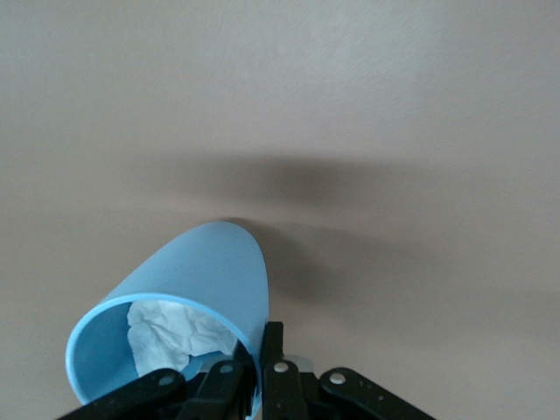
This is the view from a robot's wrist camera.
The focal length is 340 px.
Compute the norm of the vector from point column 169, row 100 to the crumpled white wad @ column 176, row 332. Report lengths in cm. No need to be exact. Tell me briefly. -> Around 15 cm, point to point.
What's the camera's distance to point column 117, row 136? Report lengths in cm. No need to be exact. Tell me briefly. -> 24 cm or so.
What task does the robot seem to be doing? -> Handling a cup with something inside
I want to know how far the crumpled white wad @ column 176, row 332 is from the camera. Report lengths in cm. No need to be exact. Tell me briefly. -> Somewhere near 18 cm.
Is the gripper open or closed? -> The gripper is closed on the rim of the cup.
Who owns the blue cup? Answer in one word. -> Unknown
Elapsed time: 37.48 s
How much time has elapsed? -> 37.48 seconds
